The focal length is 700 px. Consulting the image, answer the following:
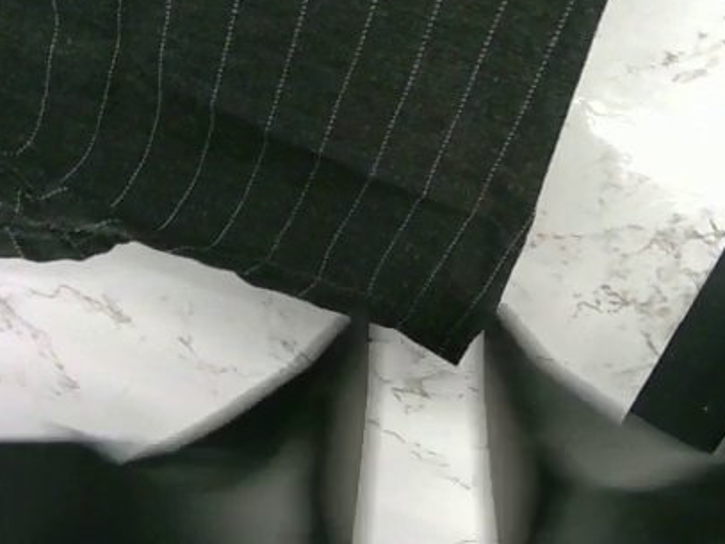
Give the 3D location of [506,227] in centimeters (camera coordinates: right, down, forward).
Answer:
(3.2, -1.0, 15.4)

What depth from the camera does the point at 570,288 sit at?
172 millimetres

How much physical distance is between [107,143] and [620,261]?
125mm

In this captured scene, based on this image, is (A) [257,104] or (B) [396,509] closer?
(A) [257,104]

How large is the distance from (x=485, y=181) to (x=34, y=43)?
10.6cm

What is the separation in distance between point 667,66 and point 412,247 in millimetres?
69

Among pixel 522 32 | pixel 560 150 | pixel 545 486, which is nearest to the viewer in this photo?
pixel 545 486

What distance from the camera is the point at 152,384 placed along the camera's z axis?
0.693ft

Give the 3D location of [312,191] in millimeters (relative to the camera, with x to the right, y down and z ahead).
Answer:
(-11, -18, 161)

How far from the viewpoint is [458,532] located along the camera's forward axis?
0.704 ft

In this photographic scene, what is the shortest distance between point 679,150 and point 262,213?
0.318ft

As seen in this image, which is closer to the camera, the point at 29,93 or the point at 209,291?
the point at 29,93

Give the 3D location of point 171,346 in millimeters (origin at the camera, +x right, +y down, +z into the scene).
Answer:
(-53, 21, 204)

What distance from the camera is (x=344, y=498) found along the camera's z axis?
9.9 cm

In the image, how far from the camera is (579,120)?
15.3 centimetres

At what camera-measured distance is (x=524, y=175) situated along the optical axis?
0.490 feet

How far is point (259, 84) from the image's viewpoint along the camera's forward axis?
0.502ft

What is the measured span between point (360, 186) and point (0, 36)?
0.088 metres

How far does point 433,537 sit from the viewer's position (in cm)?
21.7

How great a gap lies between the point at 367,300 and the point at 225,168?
4.5 centimetres

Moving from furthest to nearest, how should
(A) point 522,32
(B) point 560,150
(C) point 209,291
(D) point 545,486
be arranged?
(C) point 209,291 > (B) point 560,150 > (A) point 522,32 > (D) point 545,486

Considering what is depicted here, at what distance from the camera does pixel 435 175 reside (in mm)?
153

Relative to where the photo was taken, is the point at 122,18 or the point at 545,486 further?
the point at 122,18
